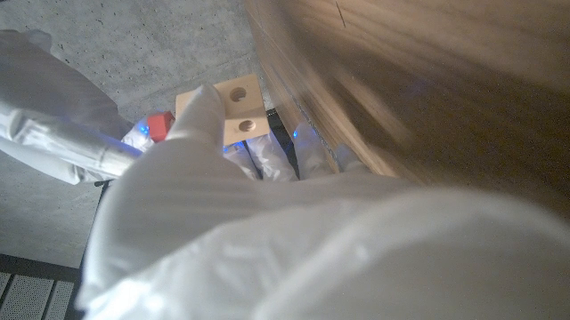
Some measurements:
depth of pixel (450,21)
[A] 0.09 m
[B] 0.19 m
A
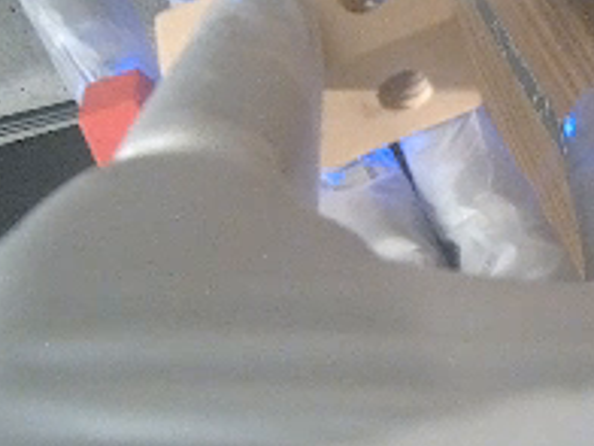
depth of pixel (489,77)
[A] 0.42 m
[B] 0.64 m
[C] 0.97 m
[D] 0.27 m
A
